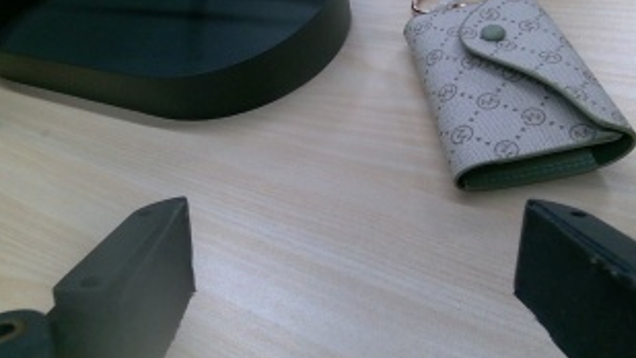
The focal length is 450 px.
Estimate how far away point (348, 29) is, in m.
0.263
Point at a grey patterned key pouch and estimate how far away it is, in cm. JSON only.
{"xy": [534, 128], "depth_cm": 16.8}
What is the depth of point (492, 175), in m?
0.175
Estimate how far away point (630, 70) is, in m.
0.202
